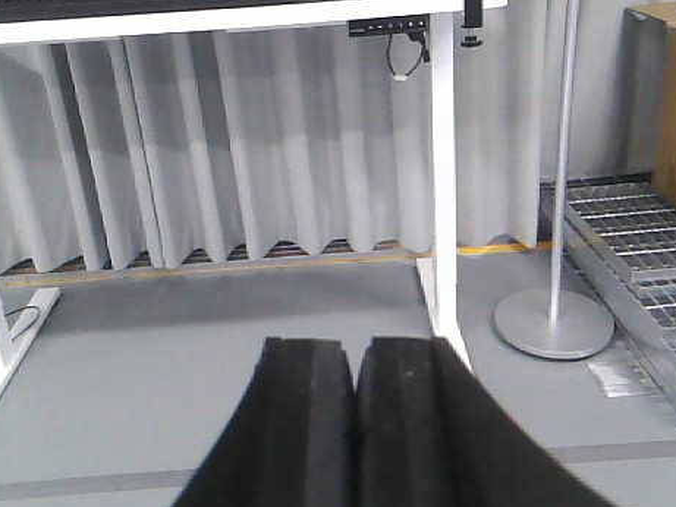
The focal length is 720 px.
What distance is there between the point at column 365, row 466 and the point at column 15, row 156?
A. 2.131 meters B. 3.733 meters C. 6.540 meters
A

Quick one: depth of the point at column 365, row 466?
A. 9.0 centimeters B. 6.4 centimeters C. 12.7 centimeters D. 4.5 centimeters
A

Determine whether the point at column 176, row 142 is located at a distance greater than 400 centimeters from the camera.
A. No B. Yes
A

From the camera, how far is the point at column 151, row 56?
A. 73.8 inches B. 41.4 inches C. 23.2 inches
A

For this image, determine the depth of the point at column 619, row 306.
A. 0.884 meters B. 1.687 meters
B

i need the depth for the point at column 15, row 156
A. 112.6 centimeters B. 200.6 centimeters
B

